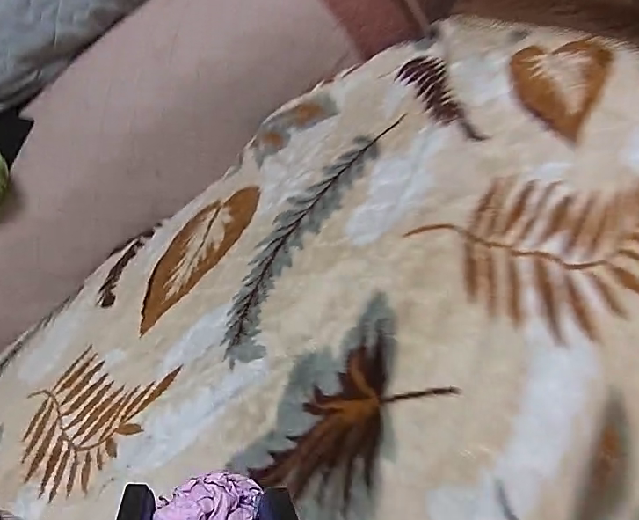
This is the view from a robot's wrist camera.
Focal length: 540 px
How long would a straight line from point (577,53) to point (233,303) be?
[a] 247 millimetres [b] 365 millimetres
[b]
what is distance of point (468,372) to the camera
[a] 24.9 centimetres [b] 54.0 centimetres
[a]
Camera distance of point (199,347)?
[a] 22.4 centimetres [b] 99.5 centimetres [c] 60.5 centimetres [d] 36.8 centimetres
[d]
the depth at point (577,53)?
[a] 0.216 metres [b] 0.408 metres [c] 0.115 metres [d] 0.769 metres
[b]
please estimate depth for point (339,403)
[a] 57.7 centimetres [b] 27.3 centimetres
[b]
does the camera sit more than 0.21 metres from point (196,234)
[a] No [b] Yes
[b]
